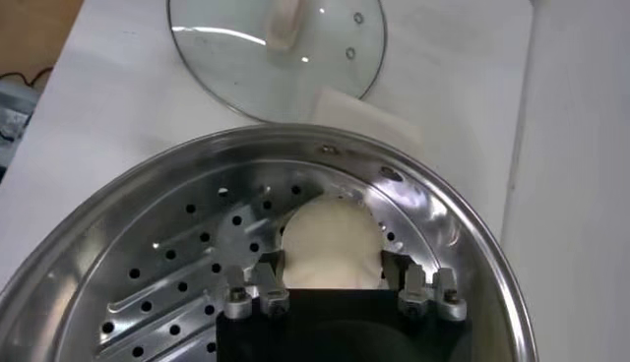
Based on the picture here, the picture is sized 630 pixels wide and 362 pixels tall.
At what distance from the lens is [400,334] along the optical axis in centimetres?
13.1

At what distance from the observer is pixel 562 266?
47.5cm

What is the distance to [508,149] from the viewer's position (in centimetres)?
47.9

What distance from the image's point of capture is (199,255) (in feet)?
0.828

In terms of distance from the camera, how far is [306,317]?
0.471ft

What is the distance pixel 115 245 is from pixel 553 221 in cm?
56.0

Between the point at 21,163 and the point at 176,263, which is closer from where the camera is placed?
the point at 176,263

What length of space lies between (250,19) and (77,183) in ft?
0.905

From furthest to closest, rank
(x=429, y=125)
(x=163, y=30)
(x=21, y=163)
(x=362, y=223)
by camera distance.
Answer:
(x=429, y=125) > (x=163, y=30) > (x=21, y=163) > (x=362, y=223)

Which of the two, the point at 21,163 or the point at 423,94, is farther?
the point at 423,94

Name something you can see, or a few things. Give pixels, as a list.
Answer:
- steamer (443,231)
- glass lid (275,49)

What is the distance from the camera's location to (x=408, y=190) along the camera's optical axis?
0.256 m

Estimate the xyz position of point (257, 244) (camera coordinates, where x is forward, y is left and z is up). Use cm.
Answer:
(25.9, 4.9, -5.0)

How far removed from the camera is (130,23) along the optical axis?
0.373 m

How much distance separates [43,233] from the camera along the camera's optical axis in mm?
327

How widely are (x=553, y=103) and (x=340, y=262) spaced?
0.495 m

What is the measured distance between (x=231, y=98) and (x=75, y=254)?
0.232 meters

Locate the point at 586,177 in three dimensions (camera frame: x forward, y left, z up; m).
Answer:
(0.507, -0.425, 0.008)
